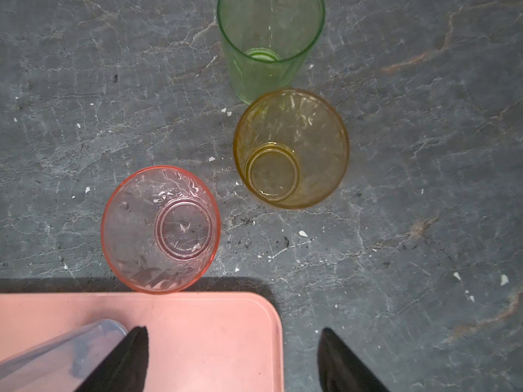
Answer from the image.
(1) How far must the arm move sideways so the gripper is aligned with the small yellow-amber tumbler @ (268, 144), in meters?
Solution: 0.04 meters right
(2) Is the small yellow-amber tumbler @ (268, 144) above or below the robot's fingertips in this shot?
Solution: above
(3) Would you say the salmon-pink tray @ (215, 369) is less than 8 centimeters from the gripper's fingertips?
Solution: no
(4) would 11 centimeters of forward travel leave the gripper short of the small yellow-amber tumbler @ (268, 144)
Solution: yes
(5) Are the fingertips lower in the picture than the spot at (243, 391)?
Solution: no
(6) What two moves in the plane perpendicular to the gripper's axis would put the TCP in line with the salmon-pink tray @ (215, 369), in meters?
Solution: 0.01 meters left / 0.16 meters down
